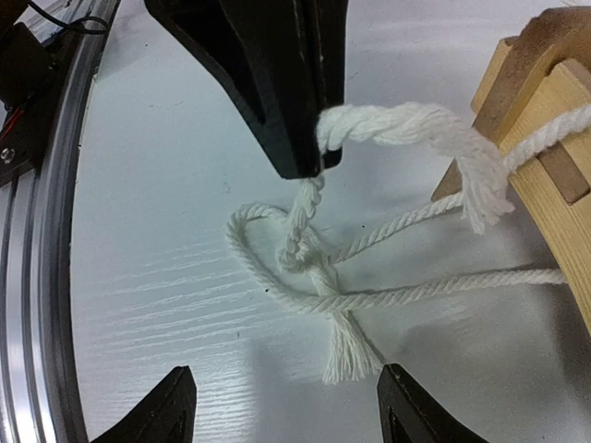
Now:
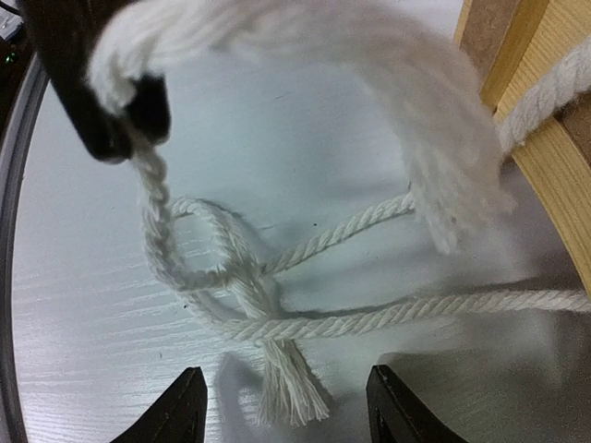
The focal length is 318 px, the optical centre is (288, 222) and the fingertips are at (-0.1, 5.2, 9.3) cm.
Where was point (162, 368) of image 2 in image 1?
[240, 346]
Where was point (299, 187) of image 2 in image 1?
[350, 198]
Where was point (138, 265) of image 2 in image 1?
[216, 259]
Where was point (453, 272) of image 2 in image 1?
[468, 260]
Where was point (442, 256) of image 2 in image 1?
[460, 248]
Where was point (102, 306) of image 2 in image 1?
[178, 297]
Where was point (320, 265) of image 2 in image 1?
[370, 256]
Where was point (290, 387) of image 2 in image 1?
[352, 348]
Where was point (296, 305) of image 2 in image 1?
[353, 286]
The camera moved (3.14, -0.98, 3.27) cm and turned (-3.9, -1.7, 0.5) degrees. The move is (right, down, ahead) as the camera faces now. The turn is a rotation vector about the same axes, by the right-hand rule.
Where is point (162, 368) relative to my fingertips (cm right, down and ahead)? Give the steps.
Same point in image 1: (240, 346)
Lens distortion: too large to triangulate
Depth ≈ 10.8 cm
Right of the camera ≈ -4.9 cm
Down from the camera ≈ 5.7 cm
From the fingertips = (right, down, depth) - fingertips = (-4.9, 5.7, 10.8) - (-0.1, 5.2, 9.3) = (-4.8, 0.5, 1.5) cm
Between the fingers? maybe
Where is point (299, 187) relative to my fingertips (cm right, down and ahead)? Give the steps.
Same point in image 1: (350, 198)
Lens distortion: small
With the camera's turn undone = (350, 198) rotated by (3.9, 1.7, -0.5) degrees = (360, 175)
Shift in x = 360 - 299 = 61 px
Pixels from centre = 360 - 288 = 72 px
Depth = (focal length · move right - pixels from centre · move ahead) / shift = (318 · 3.14 - 72 · 3.27) / 61 = (998.52 - 235.44) / 61 = 763.08 / 61 = 12.5 cm
Right of the camera = (x - centre x) · depth / focal length = (299 - 288) · 12.5 / 318 = 0.4 cm
Down from the camera = (y - centre y) · depth / focal length = (187 - 222) · 12.5 / 318 = -1.4 cm
From the fingertips = (right, down, depth) - fingertips = (0.4, -1.4, 12.5) - (-0.1, 5.2, 9.3) = (0.5, -6.6, 3.2) cm
Between the fingers? no
